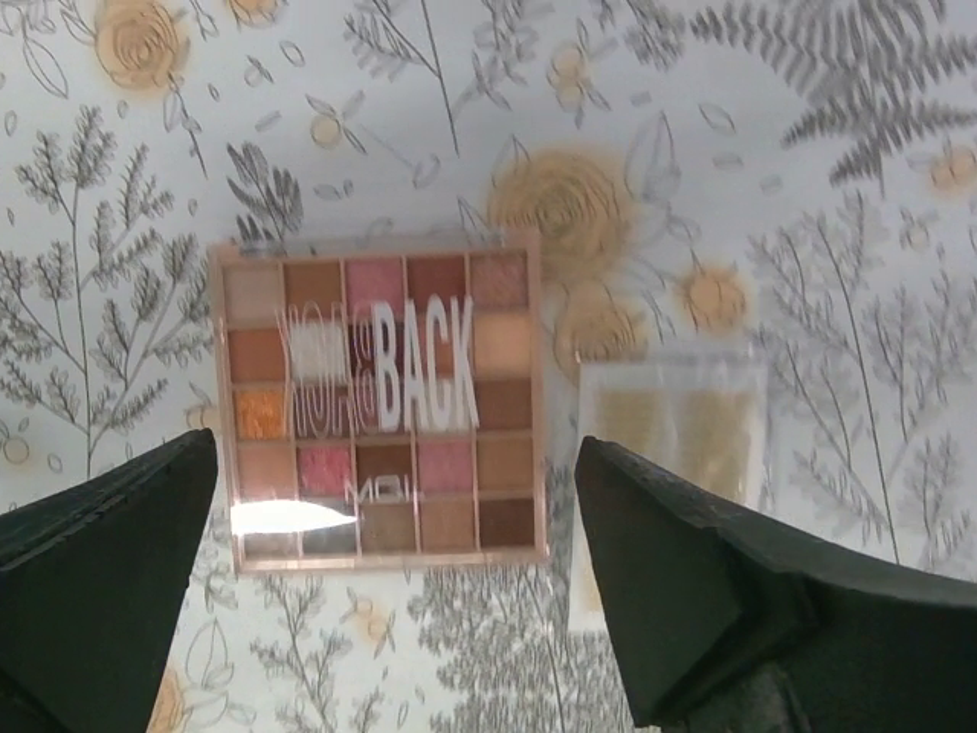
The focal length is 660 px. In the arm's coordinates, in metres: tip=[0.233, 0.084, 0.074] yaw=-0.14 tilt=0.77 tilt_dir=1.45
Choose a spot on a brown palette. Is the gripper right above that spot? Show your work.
Brown palette: at (380, 355)
Spot straight below the gripper: (396, 413)
Error right in the picture ≈ -0.005 m
Error up in the picture ≈ 0.019 m
Picture right, in the arm's axes = (cos(yaw), sin(yaw)) = (cos(-0.14), sin(-0.14)) = (0.990, -0.140)
Picture up, in the arm's axes = (-sin(yaw), cos(yaw)) = (0.140, 0.990)
Move = error right × picture right + error up × picture up = -0.005 × (0.990, -0.140) + 0.019 × (0.140, 0.990) = (-0.002, 0.020) m
Goal = tip + move = (0.233, 0.084) + (-0.002, 0.020) = (0.231, 0.104) m
Distance to move = √((-0.002)² + 0.020²) = 0.02010 m
Lined up (within 0.02 m)? 0.02010 ≥ 0.02, so no
